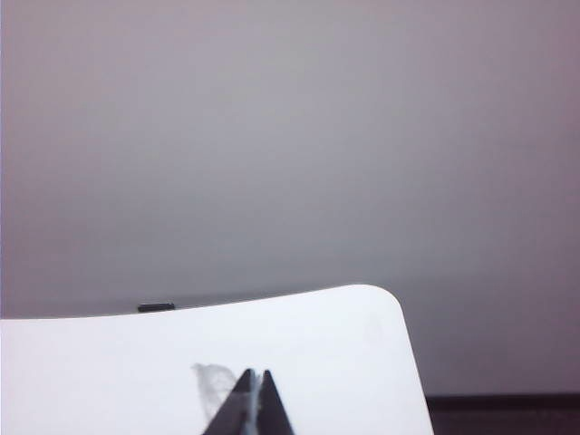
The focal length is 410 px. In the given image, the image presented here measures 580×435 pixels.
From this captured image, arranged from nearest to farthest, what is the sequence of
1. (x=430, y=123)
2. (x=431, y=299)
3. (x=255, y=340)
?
1. (x=255, y=340)
2. (x=430, y=123)
3. (x=431, y=299)

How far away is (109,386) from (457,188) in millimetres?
646

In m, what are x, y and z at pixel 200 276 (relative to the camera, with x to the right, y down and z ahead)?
(-0.211, 0.136, 0.923)

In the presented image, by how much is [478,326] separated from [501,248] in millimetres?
216

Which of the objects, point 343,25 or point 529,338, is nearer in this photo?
point 343,25

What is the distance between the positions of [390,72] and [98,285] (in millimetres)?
777

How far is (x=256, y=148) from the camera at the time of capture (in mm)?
759

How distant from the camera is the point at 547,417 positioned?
41.65 inches

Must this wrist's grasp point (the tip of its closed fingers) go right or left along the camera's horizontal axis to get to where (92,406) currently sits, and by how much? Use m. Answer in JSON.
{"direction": "left", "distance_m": 0.195}

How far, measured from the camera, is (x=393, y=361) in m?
0.417

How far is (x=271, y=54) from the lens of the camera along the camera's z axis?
0.673 meters

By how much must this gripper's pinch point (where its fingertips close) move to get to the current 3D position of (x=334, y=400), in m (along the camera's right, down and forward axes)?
(0.046, 0.135, 0.291)

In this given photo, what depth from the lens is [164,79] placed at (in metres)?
0.704

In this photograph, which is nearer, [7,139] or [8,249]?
[7,139]

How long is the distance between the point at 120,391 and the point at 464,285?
0.710 metres

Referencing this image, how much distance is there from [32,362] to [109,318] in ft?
0.309

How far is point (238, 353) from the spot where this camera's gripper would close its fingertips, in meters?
0.380

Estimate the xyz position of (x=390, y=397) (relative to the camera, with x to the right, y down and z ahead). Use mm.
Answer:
(87, 167, 382)

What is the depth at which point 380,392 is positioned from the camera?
0.387m

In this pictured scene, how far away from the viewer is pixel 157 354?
1.540 ft

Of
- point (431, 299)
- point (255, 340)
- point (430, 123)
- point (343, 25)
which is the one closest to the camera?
point (255, 340)

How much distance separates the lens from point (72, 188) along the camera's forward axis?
2.710ft

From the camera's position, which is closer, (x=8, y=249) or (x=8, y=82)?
(x=8, y=82)

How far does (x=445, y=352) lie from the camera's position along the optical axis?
99.3 cm

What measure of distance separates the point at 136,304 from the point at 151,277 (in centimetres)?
10.0

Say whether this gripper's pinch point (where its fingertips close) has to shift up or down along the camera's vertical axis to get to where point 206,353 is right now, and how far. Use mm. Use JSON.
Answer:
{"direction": "down", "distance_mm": 116}

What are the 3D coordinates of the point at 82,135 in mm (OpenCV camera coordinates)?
(-392, -149, 766)
